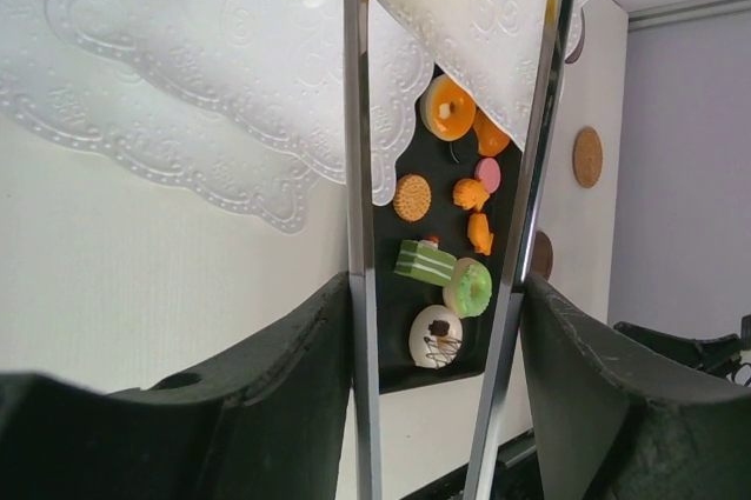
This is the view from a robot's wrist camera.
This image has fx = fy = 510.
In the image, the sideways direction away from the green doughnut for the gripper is left.
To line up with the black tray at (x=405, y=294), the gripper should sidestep left.
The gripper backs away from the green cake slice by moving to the right.
